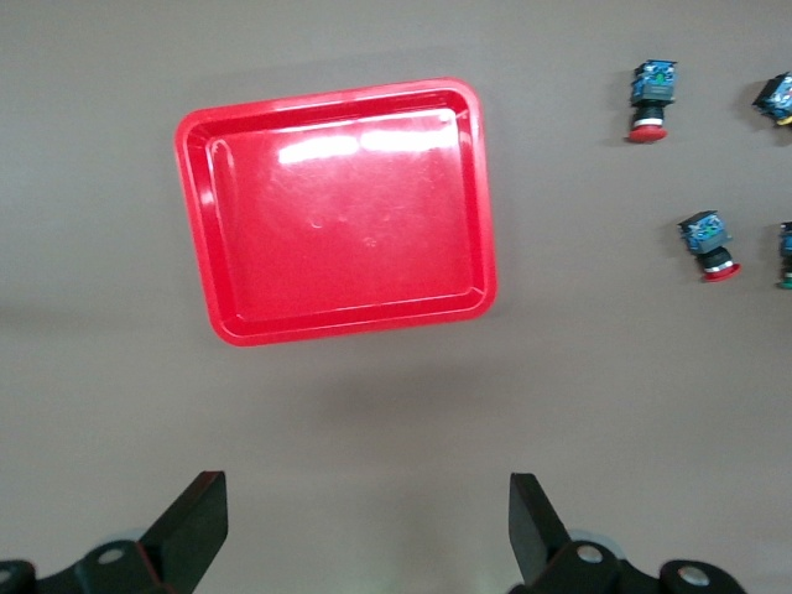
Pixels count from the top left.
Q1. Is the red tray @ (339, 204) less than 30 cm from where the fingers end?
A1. no

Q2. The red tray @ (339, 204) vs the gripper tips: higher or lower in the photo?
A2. higher

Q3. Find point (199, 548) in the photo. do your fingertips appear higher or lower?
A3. higher

